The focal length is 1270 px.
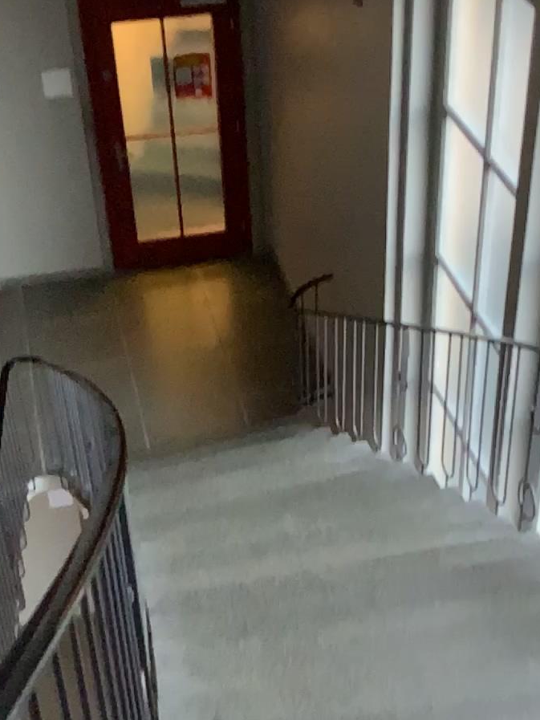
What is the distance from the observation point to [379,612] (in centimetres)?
422

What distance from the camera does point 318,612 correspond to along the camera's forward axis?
4282mm

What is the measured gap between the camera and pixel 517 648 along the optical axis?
3748 mm

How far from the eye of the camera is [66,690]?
161 centimetres
